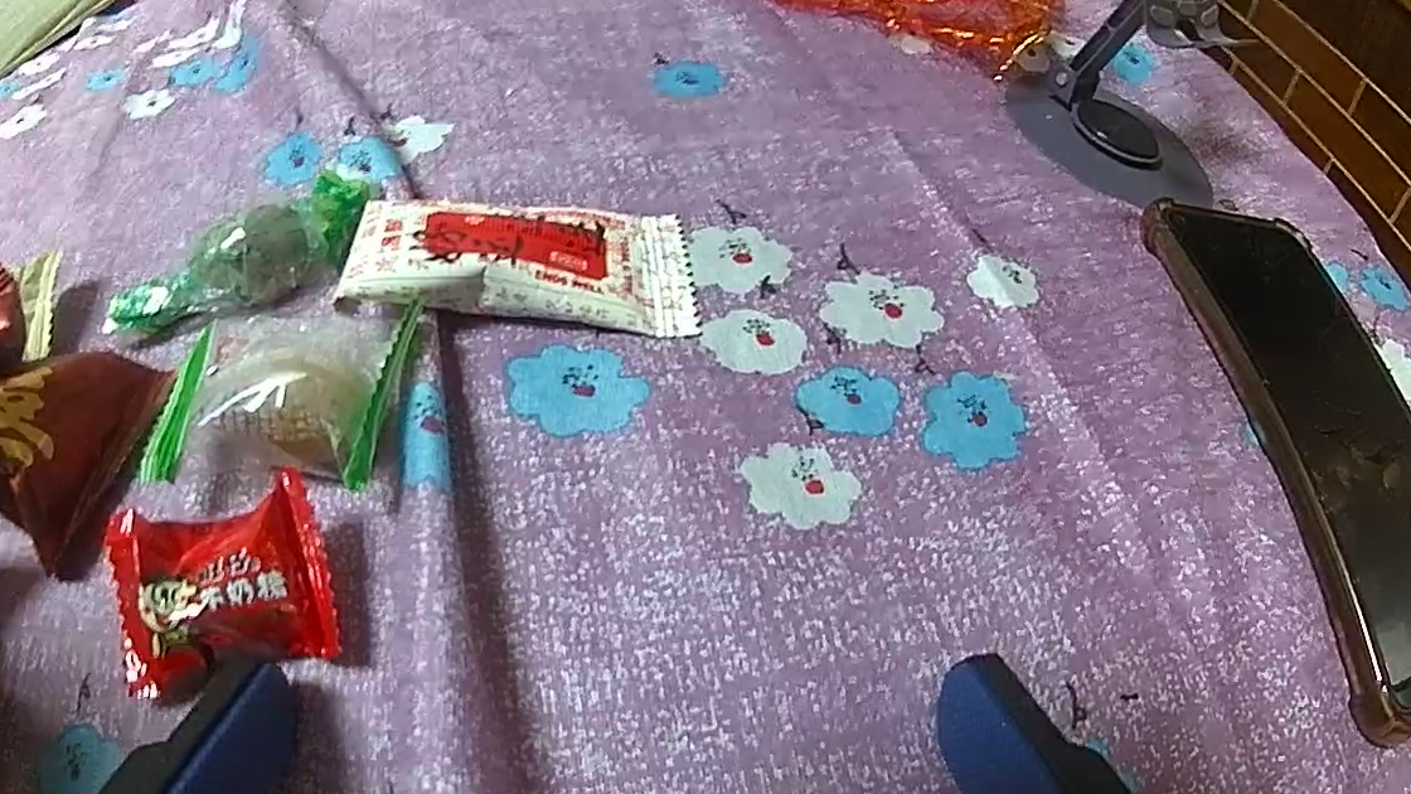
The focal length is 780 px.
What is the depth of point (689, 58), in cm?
22.2
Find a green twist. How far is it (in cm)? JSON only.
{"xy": [245, 260], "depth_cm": 15.5}
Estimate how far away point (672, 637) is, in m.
0.12
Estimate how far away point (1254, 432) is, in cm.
13.8
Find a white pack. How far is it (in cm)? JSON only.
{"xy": [523, 264], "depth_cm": 15.0}
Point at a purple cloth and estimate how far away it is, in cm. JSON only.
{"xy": [876, 100], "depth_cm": 21.0}
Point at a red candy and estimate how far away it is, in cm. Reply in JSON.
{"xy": [222, 580], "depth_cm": 10.7}
